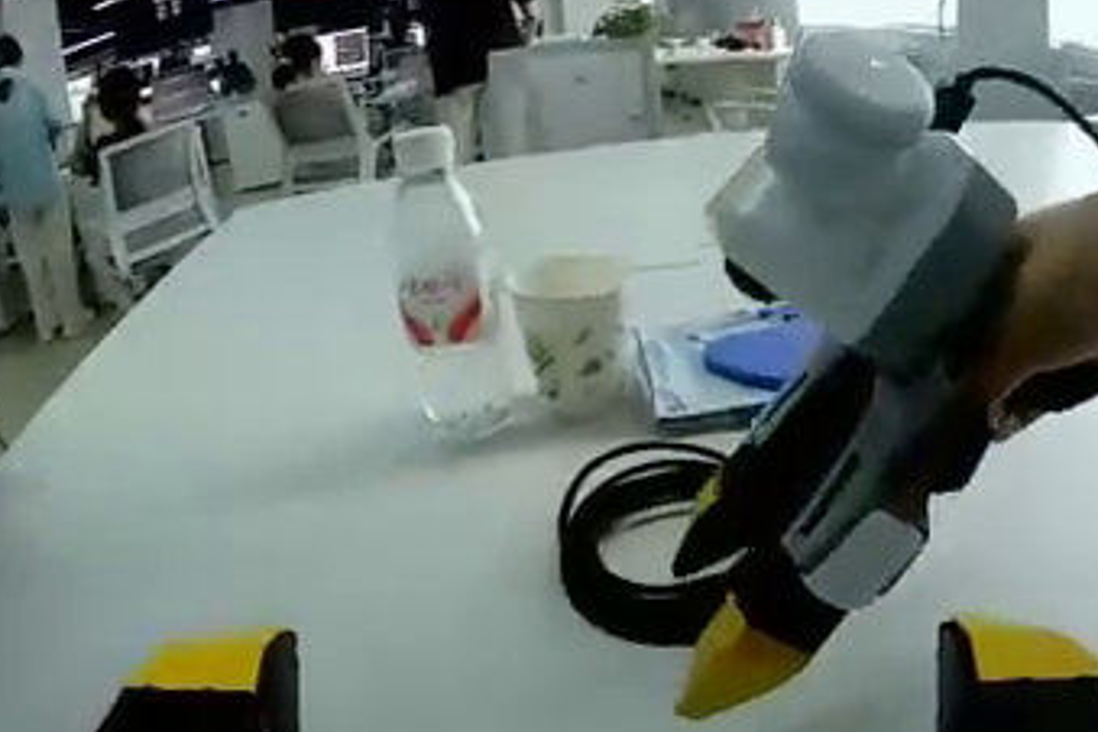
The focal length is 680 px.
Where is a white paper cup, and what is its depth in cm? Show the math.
Pixel: (584, 374)
Edges: (568, 257), (568, 416)
Apparent size = 416 - 257 = 159 px
Real size ≈ 9.6 cm
Depth = focal length · real size / apparent size = 680 · 9.6 / 159 = 41.1 cm
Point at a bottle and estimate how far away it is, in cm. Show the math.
Pixel: (442, 257)
Edges: (399, 294), (487, 274)
Apparent size = √((487 - 399)² + (294 - 274)²) = 90 px
Real size ≈ 4.9 cm
Depth = focal length · real size / apparent size = 680 · 4.9 / 90 = 37.0 cm
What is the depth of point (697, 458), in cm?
34.7
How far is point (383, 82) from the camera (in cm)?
339.9
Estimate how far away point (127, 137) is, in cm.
232.7
